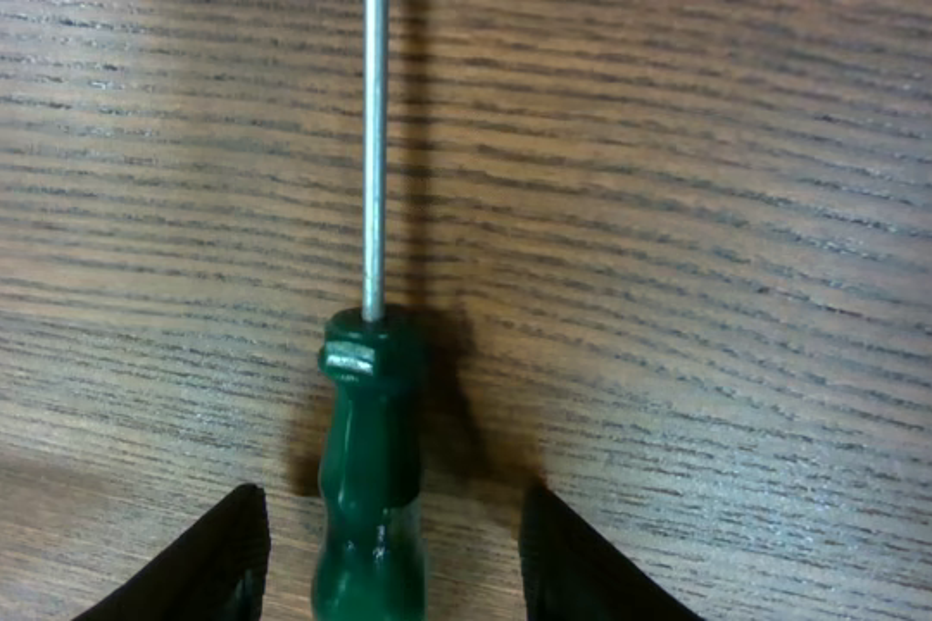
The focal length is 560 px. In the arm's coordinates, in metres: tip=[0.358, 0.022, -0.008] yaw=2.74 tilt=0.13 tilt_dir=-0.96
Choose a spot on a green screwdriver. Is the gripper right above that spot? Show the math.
Green screwdriver: pixel (371, 570)
Where the gripper would land: (394, 513)
Error right in the picture ~ -0.002 m
Error up in the picture ~ -0.003 m
Picture right, in the arm's axes = (cos(yaw), sin(yaw)) = (cos(2.74), sin(2.74)) = (-0.920, 0.391)
Picture up, in the arm's axes = (-sin(yaw), cos(yaw)) = (-0.391, -0.920)
Move = error right * picture right + error up * picture up = -0.002 * (-0.920, 0.391) + (-0.003) * (-0.391, -0.920) = (0.003, 0.002) m
New position = tip + move = (0.358, 0.022) + (0.003, 0.002) = (0.361, 0.024) m
Distance to move = sqrt(0.003**2 + 0.002**2) = 0.004 m
Lined up (within 0.02 m)? 0.004 < 0.02, so yes
